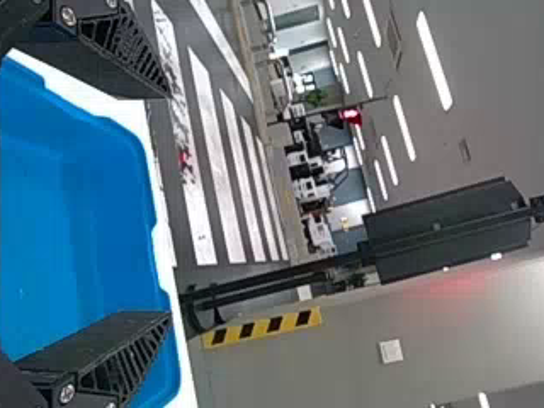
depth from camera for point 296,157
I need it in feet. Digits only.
26.7
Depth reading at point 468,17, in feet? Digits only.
10.8
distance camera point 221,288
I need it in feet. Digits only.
5.6
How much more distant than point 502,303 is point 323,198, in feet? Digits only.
19.9
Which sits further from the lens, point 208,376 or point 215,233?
point 215,233
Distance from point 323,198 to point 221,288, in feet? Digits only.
21.7
